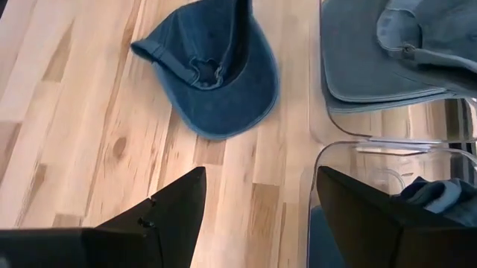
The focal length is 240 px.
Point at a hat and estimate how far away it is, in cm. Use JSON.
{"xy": [206, 49], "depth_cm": 37.4}
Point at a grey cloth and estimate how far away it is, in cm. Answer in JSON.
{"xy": [446, 197], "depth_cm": 20.7}
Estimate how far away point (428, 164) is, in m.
0.344
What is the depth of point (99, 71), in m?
0.383
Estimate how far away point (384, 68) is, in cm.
30.0
